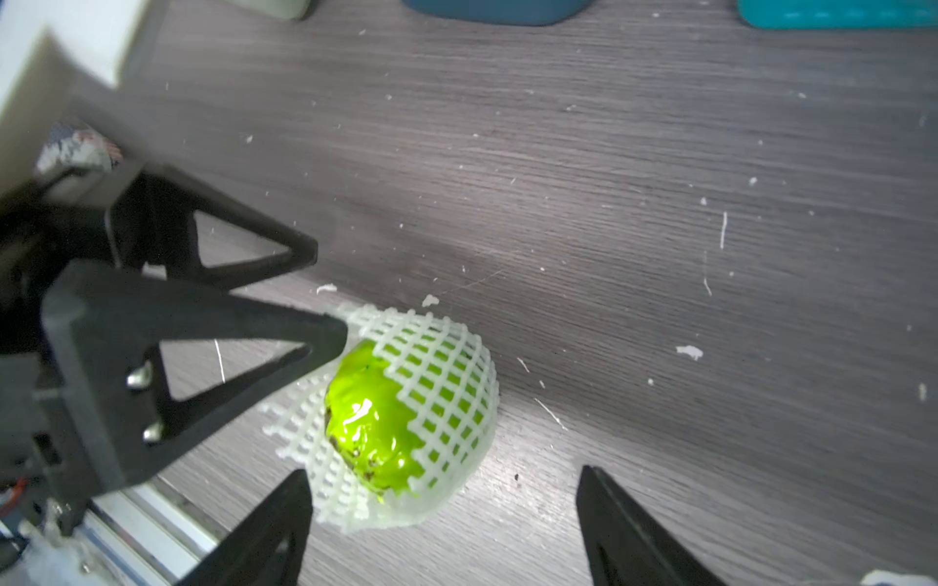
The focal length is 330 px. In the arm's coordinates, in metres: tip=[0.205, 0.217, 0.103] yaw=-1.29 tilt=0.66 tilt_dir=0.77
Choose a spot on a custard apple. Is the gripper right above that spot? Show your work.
Custard apple: pixel (365, 416)
Spot straight below the gripper: (488, 441)
Error right in the image ≈ -0.038 m
Error up in the image ≈ 0.013 m
Image right, in the arm's axes = (cos(yaw), sin(yaw)) = (cos(-1.29), sin(-1.29)) = (0.277, -0.961)
Image up, in the arm's axes = (-sin(yaw), cos(yaw)) = (0.961, 0.277)
Move = error right * image right + error up * image up = -0.038 * (0.277, -0.961) + 0.013 * (0.961, 0.277) = (0.002, 0.040) m
Goal = tip + move = (0.205, 0.217) + (0.002, 0.040) = (0.207, 0.257) m
Length of the move = sqrt(0.002^2 + 0.040^2) = 0.040 m
Lined up (within 0.02 m)? 0.040 >= 0.02, so no
